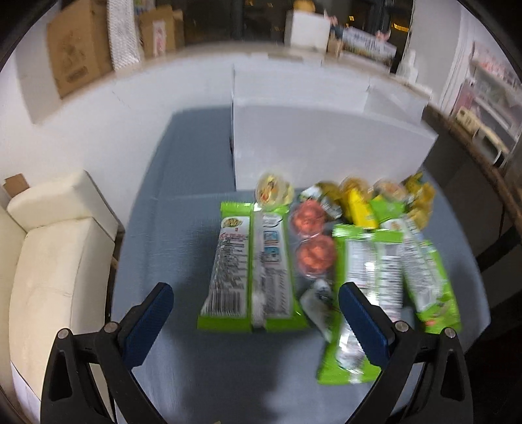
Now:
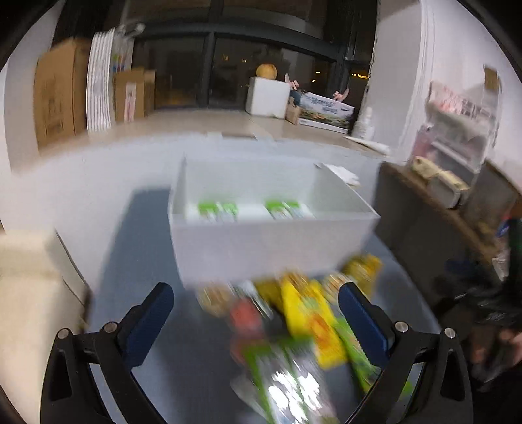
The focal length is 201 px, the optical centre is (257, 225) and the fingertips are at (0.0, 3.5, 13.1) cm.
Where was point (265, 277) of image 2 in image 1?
[326, 182]
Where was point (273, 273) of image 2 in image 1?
[335, 180]
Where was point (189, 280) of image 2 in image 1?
[244, 181]
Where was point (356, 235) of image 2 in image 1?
[415, 151]
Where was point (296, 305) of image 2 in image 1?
[362, 207]
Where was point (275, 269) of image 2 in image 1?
[337, 177]
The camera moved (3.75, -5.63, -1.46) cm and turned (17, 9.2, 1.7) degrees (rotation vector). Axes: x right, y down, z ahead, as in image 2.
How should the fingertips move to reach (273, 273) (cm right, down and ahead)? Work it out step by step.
In image 1: (335, 180)
Lens distortion: too large to triangulate
Depth by eye ≈ 28.7 cm
Right of the camera = (x - centre x) × depth / focal length = (273 - 257) × 28.7 / 201 = 2.3 cm
Down from the camera = (y - centre y) × depth / focal length = (273 - 225) × 28.7 / 201 = 6.9 cm
From the fingertips = (right, down, depth) - fingertips = (2.3, 6.9, 28.7) - (0.0, 3.5, 13.1) = (2.3, 3.4, 15.6) cm
Between the fingers? no
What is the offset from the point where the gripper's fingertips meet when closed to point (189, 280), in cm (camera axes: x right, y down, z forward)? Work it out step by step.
In image 1: (244, 181)
Lens distortion: too large to triangulate
Depth by eye ≈ 25.5 cm
Right of the camera ≈ -9.2 cm
Down from the camera ≈ 7.3 cm
From the fingertips = (right, down, depth) - fingertips = (-9.2, 7.3, 25.5) - (0.0, 3.5, 13.1) = (-9.2, 3.8, 12.4) cm
Between the fingers? no
